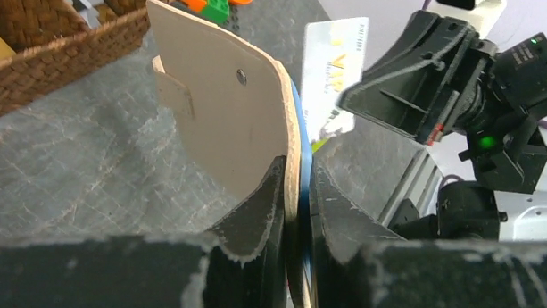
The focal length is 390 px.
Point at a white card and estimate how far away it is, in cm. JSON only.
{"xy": [335, 37], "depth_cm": 24.6}
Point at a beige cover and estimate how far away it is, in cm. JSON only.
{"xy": [236, 122], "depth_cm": 17.9}
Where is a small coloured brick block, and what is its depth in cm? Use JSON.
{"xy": [215, 12], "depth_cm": 46.3}
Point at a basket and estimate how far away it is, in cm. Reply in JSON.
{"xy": [62, 49], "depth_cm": 24.5}
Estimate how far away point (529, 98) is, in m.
0.343
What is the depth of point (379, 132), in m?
0.693
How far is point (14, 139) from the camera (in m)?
0.264
